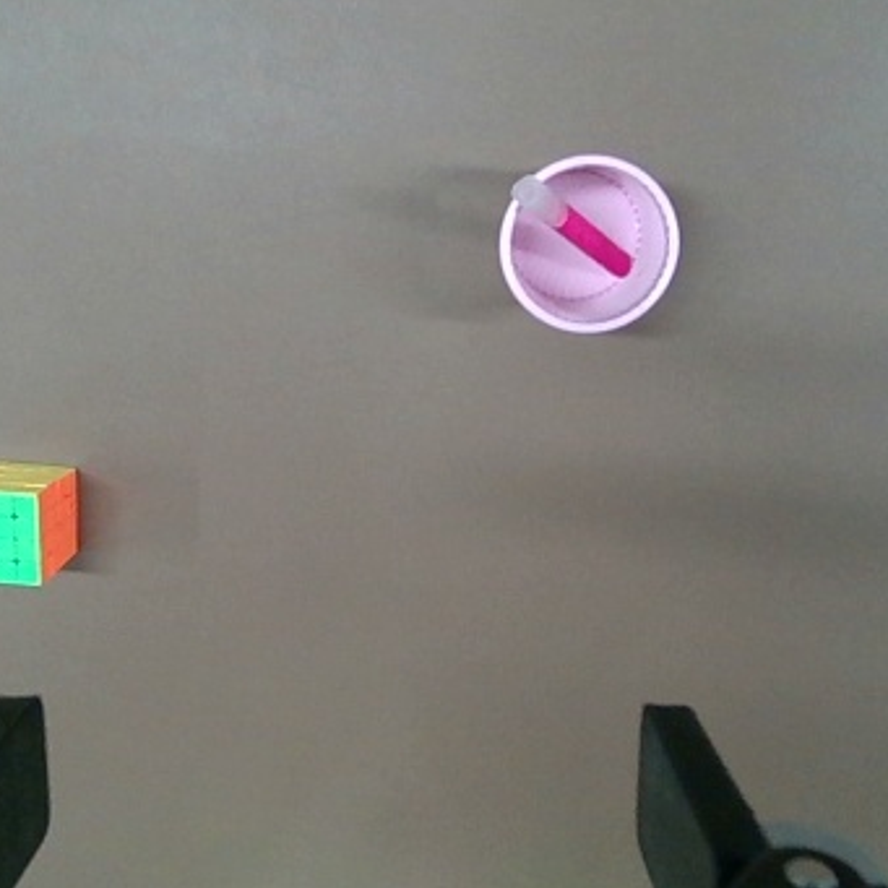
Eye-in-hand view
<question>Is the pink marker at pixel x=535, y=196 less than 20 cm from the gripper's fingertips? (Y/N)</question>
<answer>N</answer>
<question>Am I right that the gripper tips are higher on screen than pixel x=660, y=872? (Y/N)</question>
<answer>Y</answer>
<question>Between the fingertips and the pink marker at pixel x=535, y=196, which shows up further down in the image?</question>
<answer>the fingertips</answer>
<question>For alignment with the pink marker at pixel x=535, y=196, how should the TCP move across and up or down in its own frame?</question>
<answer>right by 7.3 cm / up by 12.4 cm</answer>
